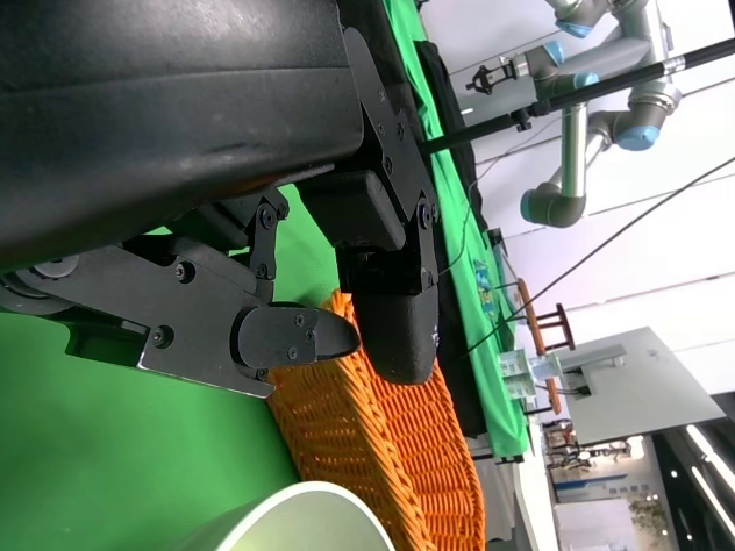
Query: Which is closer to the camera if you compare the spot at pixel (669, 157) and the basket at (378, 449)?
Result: the basket at (378, 449)
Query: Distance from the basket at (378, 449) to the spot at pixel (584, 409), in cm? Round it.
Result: 121 centimetres
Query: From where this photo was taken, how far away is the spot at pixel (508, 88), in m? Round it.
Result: 1.41 metres
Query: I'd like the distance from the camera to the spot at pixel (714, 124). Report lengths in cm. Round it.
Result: 156 centimetres
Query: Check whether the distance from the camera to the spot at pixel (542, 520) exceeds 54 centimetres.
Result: yes
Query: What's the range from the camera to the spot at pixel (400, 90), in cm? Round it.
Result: 81 centimetres
